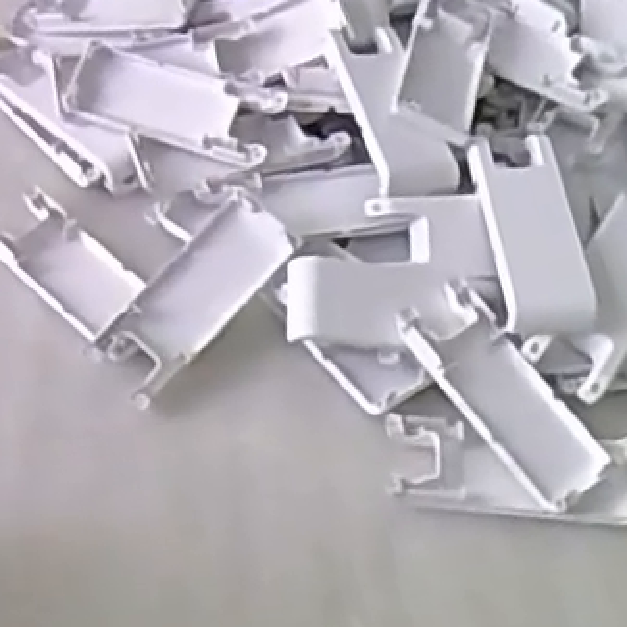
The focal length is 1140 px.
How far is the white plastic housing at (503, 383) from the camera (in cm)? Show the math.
Edge pixels: (413, 308), (575, 504)
Real span ≈ 10.8 cm
Span in the image = √((575 − 413)² + (504 − 308)²) = 254 px
Depth = focal length × real span / span in the image = 1140 × 10.8 / 254 = 48.5 cm
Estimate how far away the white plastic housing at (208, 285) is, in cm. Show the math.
Edge pixels: (289, 234), (134, 399)
Real span ≈ 10.2 cm
Span in the image = √((289 − 134)² + (399 − 234)²) = 226 px
Depth = focal length × real span / span in the image = 1140 × 10.2 / 226 = 51.5 cm
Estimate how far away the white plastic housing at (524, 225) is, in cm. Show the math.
Edge pixels: (528, 136), (574, 334)
Real span ≈ 9.1 cm
Span in the image = √((574 − 528)² + (334 − 136)²) = 203 px
Depth = focal length × real span / span in the image = 1140 × 9.1 / 203 = 51.1 cm
